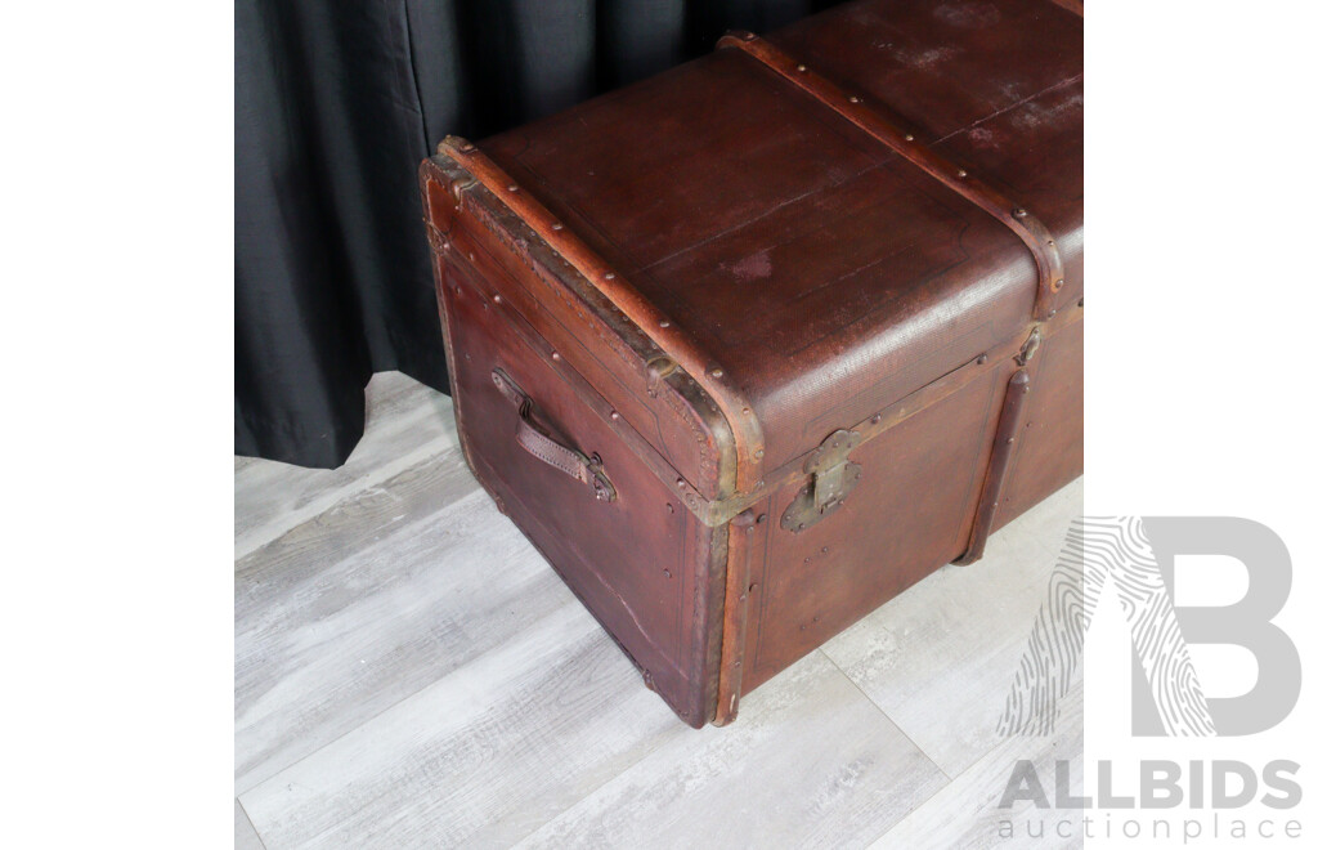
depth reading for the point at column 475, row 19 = 1.97 metres.
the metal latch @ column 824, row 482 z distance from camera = 1.67 metres.
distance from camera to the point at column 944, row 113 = 1.83 metres.
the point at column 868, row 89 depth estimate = 1.87 metres.
